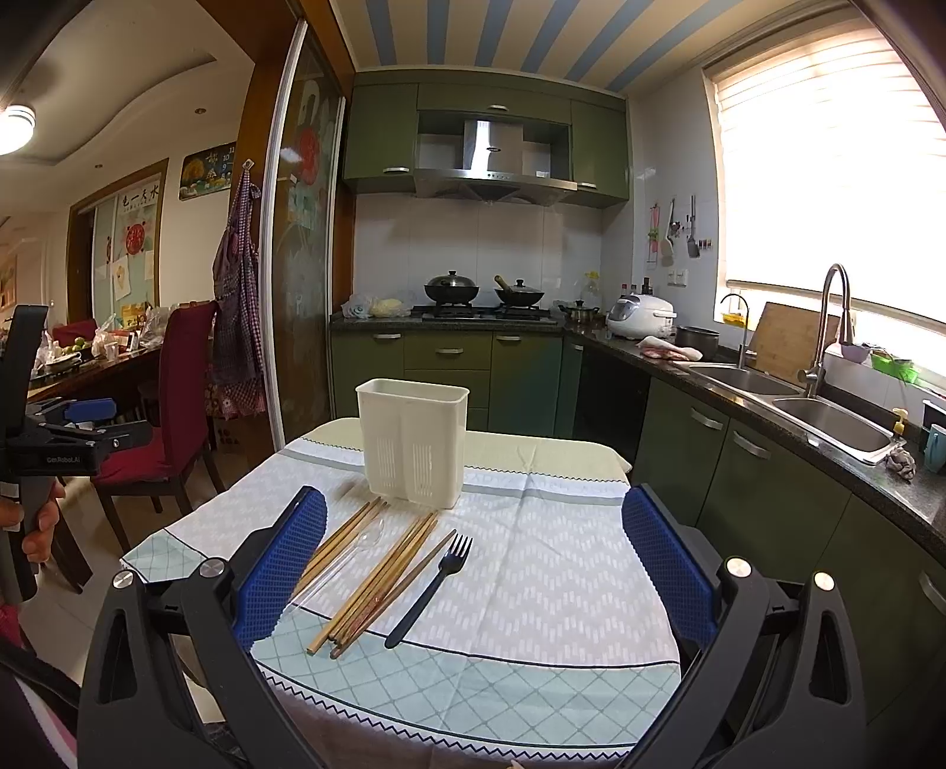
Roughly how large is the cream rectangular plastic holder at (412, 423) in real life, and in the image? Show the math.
Physical size ≈ 16.5 cm
Opposite edges: (405, 498), (413, 381)
Size in the image = √((413 - 405)² + (498 - 381)²) = 117 px
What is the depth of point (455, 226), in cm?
226.3
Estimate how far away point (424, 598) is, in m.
0.33
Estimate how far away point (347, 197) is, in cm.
196.6
